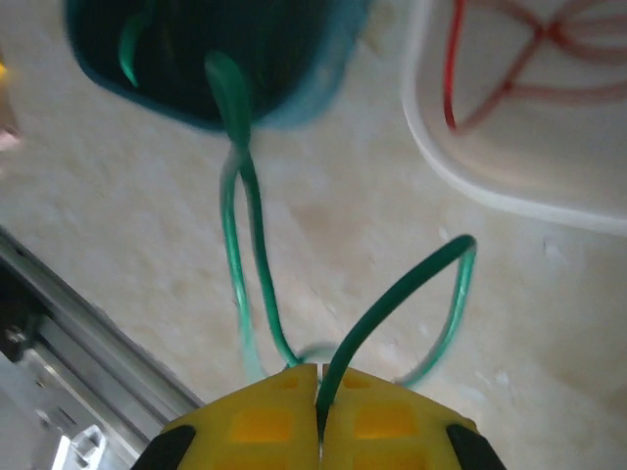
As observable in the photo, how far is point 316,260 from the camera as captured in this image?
240 mm

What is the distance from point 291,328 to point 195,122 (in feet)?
0.457

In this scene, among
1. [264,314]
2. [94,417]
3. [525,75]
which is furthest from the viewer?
[94,417]

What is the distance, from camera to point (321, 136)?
230mm

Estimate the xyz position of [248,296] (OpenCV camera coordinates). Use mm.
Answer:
(-44, 39, 262)

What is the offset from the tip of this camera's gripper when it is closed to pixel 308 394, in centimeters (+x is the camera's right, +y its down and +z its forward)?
(-0.2, -0.5, -1.9)

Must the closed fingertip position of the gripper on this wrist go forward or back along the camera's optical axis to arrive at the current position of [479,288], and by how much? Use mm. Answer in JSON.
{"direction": "forward", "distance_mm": 112}

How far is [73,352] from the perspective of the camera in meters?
0.341

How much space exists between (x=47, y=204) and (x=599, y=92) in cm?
39.7

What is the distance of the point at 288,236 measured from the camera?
0.806ft

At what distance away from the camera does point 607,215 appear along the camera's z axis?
18.0 cm

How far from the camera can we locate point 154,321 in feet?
0.976

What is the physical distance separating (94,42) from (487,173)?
0.748 feet

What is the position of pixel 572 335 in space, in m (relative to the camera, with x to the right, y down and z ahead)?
(0.129, 0.048, 0.190)

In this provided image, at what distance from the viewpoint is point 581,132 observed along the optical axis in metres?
0.178

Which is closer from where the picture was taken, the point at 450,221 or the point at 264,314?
the point at 450,221

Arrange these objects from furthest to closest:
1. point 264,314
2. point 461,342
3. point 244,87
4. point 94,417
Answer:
point 94,417
point 264,314
point 244,87
point 461,342

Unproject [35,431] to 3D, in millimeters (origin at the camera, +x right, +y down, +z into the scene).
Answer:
(-271, 187, 372)

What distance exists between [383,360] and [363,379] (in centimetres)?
15.8

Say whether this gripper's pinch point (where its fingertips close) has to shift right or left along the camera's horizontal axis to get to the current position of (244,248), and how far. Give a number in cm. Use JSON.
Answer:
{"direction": "left", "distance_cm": 4.7}

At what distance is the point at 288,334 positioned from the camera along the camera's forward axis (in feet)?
0.830

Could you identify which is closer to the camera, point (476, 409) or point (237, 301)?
point (476, 409)

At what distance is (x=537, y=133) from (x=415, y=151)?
0.192ft

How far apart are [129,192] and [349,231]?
0.177 meters

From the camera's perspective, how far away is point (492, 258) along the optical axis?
0.201m

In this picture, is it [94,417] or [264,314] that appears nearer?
[264,314]

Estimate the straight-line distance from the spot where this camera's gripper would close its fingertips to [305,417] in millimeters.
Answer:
28
